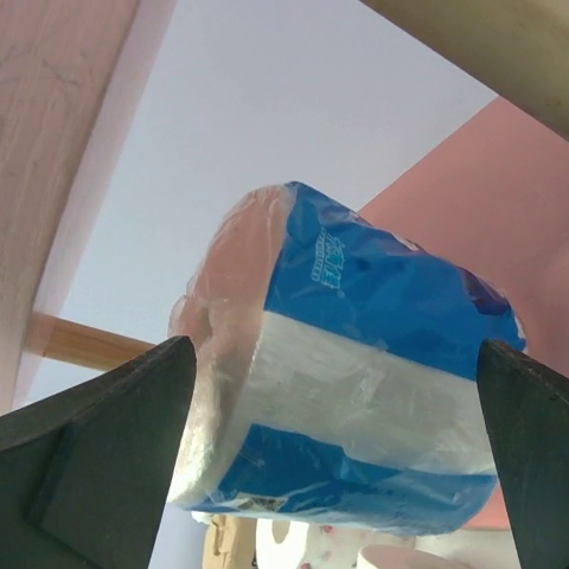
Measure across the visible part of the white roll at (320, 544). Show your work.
Actual span ≈ 14.6 cm
Edge pixels: (256, 544), (411, 544)
Apparent span = 411 - 256 = 155 px
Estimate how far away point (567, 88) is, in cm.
12.8
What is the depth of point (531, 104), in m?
0.135
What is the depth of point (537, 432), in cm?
10.4
